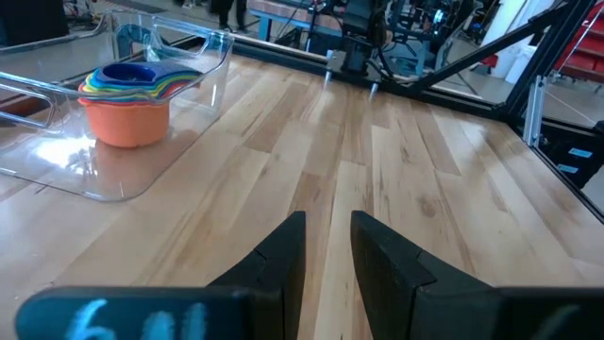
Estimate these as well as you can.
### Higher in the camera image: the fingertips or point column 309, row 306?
the fingertips

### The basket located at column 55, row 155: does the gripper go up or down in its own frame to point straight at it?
down

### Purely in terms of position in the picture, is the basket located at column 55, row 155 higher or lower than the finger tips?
higher

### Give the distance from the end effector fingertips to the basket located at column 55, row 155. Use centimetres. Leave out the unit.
33.0

